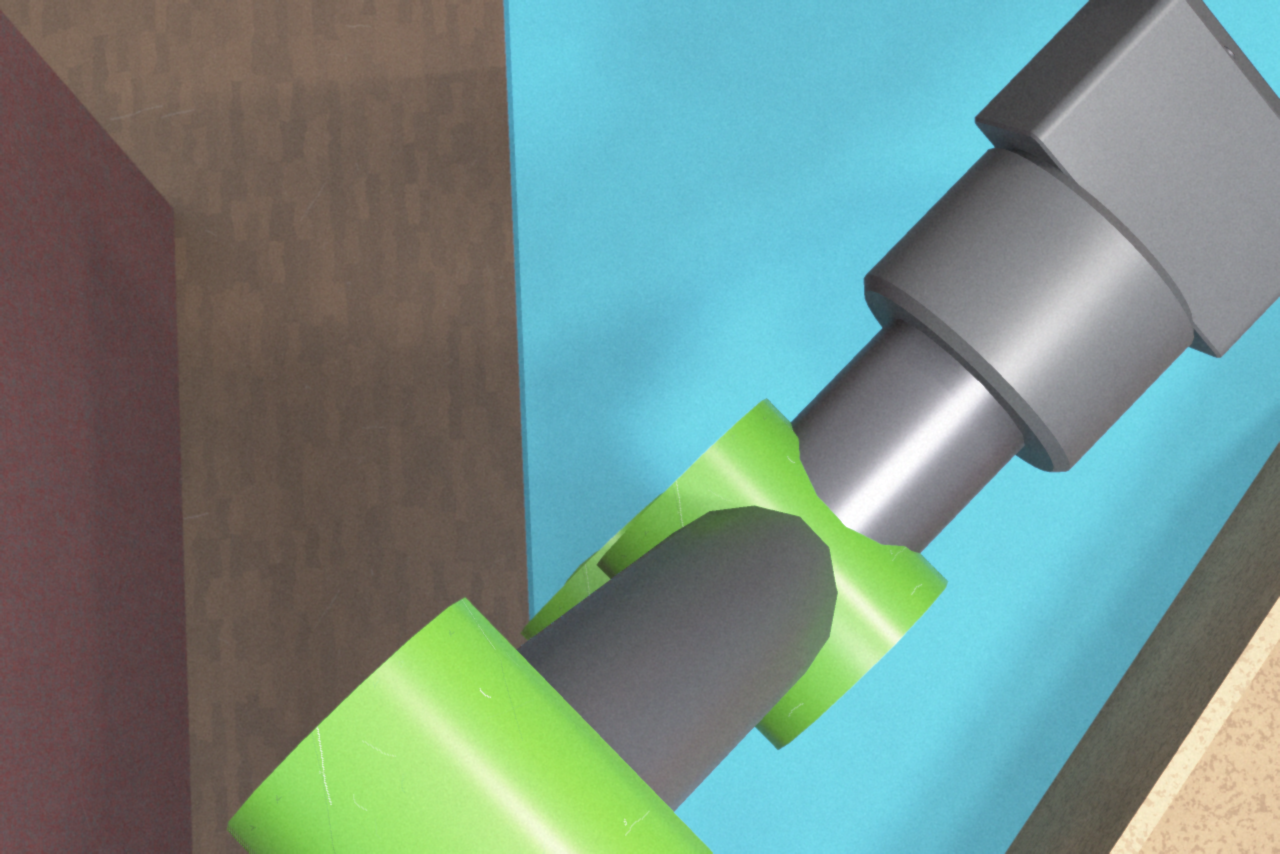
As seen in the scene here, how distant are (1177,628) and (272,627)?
0.926m

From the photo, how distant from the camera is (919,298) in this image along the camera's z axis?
685mm

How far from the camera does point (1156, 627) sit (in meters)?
0.990

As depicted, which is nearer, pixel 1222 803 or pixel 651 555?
pixel 651 555

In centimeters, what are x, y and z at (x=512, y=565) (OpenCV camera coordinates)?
(-8.3, 9.0, 177.5)

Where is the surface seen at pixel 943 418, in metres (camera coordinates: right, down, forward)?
(0.077, -0.002, 0.689)

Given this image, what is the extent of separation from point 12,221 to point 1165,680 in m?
0.629

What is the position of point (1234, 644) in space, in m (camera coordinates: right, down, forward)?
(0.184, 0.067, 0.841)

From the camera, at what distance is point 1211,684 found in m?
0.834

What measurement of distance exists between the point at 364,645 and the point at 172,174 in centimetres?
33.6

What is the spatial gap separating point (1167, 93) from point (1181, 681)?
0.840 ft

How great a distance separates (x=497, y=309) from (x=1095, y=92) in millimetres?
1126

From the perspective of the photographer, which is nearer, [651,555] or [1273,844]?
[651,555]

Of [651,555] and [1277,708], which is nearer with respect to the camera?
[651,555]

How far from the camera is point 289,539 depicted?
1775mm

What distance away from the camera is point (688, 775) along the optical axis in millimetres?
566

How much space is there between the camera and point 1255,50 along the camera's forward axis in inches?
39.92

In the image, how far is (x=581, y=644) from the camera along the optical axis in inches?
21.98

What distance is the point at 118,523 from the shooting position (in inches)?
60.38

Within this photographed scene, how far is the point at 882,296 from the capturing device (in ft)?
2.296

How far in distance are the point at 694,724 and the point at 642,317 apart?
0.445 metres
